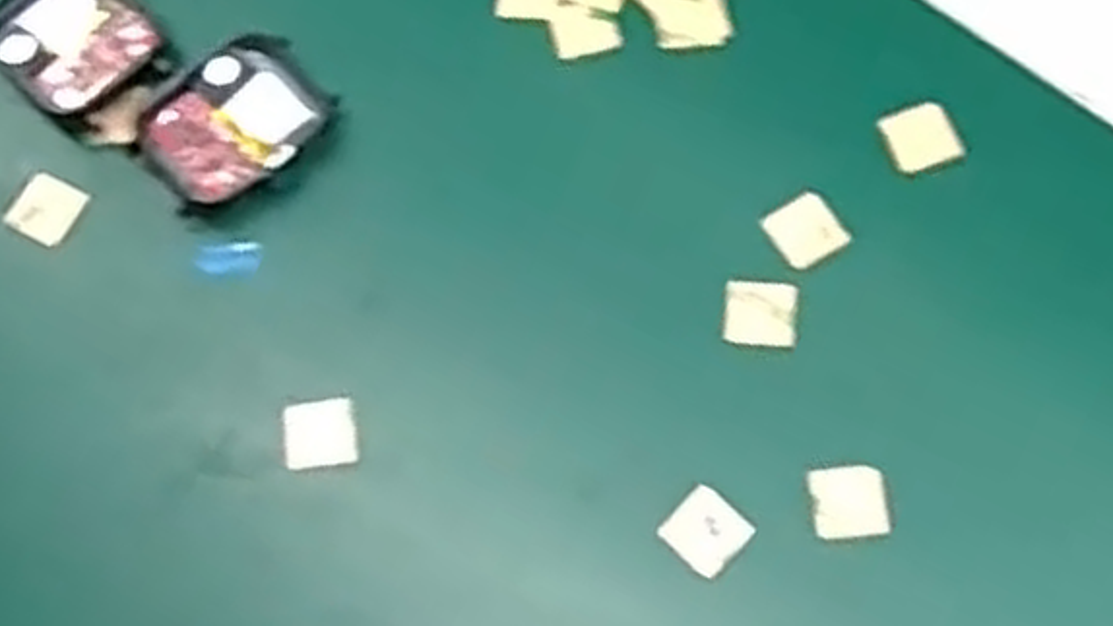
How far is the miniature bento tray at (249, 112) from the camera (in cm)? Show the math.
Endpoints: (160, 180), (300, 67)
True size ≈ 4.5 cm
Size in the image = √((300 - 160)² + (180 - 67)²) = 180 px
Focal length ≈ 1510 px
Distance from the camera = focal length × true size / size in the image = 1510 × 4.5 / 180 = 37.8 cm
